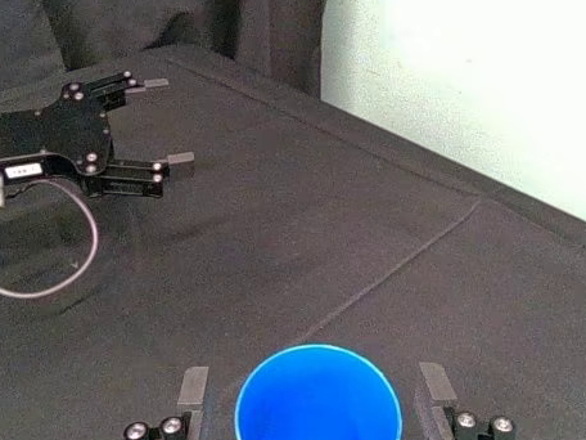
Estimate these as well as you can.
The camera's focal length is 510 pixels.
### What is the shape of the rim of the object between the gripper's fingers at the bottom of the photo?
Round

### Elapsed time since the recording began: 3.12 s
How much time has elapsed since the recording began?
The elapsed time since the recording began is 3.12 s.

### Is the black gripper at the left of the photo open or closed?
Open

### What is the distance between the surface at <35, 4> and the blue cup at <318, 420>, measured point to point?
0.691 m.

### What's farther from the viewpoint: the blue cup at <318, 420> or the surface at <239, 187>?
The surface at <239, 187>.

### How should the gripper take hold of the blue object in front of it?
It should close its fingers gently on opposite sides of the object, so as not to crush or tip it.

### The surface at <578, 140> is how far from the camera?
0.680 m.

